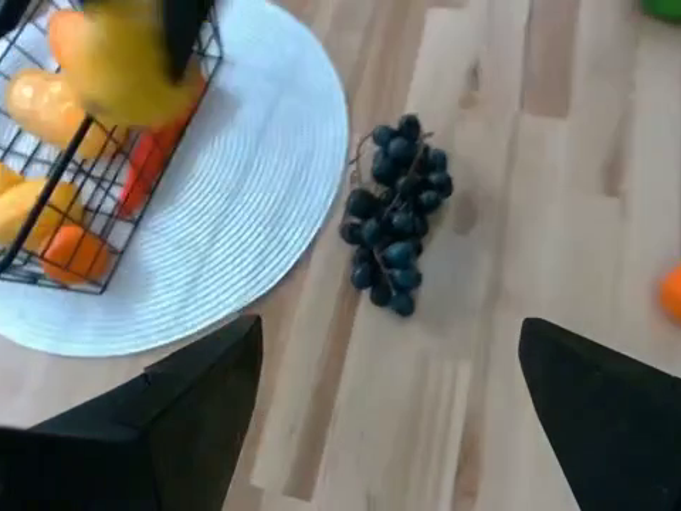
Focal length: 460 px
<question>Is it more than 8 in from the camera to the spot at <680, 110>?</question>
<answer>Yep</answer>
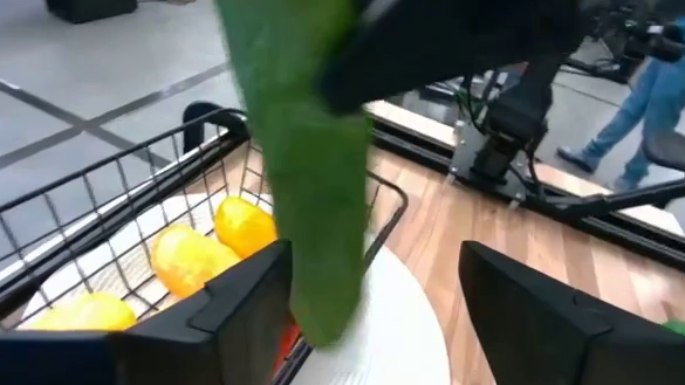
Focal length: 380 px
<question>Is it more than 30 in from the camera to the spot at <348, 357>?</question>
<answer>Nope</answer>
